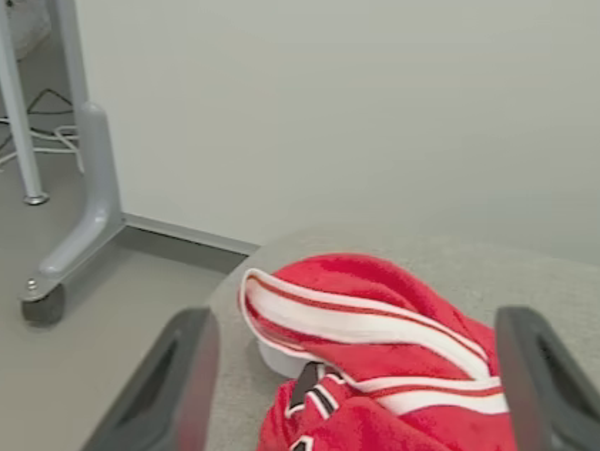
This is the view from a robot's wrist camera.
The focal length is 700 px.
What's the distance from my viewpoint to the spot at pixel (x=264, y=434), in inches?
12.5
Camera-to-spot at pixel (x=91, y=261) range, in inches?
42.0
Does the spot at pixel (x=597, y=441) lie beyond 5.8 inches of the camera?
Nope.
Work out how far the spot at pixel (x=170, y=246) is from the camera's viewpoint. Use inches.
41.4
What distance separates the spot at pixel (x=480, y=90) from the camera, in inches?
28.8
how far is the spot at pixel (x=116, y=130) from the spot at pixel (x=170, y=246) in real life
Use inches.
7.8
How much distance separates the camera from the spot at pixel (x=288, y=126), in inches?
33.1
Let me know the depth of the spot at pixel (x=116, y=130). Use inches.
36.8
